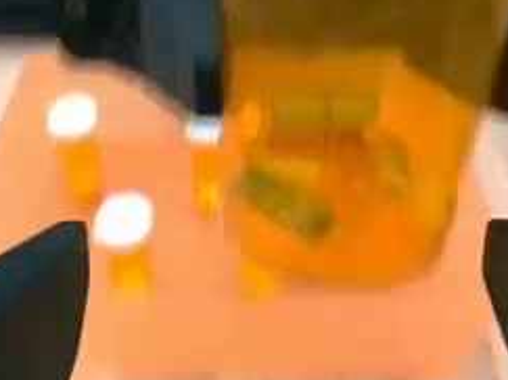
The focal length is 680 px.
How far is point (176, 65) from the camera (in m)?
0.10
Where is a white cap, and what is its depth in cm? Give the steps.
Location: (124, 220)
Endpoints: (95, 220), (151, 220)
Apparent span = 151 - 95 = 56 px
Physical span ≈ 2.6 cm
Depth = focal length · physical span / apparent span = 680 · 2.6 / 56 = 31.6 cm
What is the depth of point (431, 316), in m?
0.30
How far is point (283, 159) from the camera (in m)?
0.09
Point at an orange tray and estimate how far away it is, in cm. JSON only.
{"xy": [402, 330], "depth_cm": 30.0}
